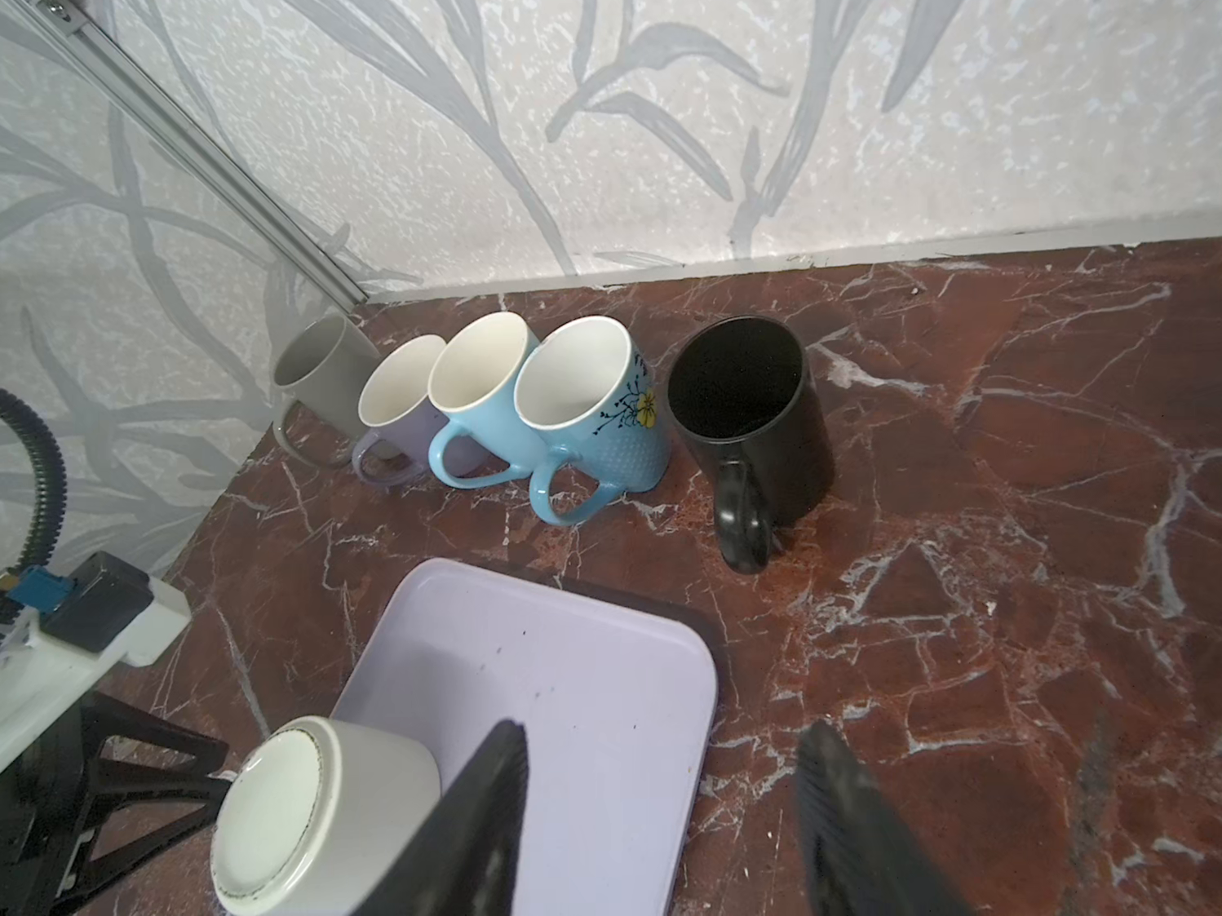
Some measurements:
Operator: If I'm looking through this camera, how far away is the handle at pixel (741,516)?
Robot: Around 27.8 cm.
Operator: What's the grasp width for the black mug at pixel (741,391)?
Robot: Maybe 6.9 cm.
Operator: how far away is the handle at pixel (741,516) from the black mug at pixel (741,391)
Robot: I'd say 8.7 cm.
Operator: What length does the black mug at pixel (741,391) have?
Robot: around 12.2 cm
